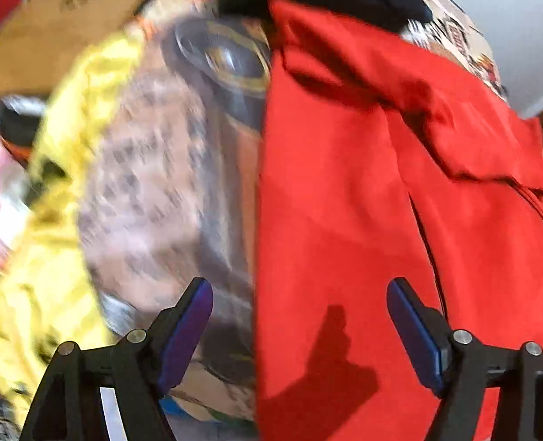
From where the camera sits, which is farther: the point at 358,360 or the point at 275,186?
the point at 275,186

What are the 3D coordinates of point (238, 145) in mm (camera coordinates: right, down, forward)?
(-24, -53, 187)

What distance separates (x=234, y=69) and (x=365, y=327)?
21.5 centimetres

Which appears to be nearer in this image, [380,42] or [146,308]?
[146,308]

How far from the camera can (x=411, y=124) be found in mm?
214

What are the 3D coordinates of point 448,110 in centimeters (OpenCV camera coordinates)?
(17.0, -10.7, 20.7)

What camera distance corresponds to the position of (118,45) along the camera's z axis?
0.176 m

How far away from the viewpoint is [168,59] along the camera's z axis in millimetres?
177

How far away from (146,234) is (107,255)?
0.104 ft

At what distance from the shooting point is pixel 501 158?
211 mm

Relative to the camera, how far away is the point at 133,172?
0.168 meters

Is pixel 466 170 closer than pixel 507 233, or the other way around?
pixel 507 233

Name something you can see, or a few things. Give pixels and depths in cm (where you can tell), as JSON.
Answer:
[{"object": "large red garment", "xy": [370, 209], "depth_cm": 18.2}, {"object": "yellow cloth", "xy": [61, 200]}, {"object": "printed sheet", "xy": [153, 173], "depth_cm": 16.8}]

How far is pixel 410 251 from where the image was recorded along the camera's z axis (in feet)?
0.539

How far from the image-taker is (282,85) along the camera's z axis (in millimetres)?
209

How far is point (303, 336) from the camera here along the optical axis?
0.483 ft

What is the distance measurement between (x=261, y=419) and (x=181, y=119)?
19.7 cm

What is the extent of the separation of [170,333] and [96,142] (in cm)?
16.6
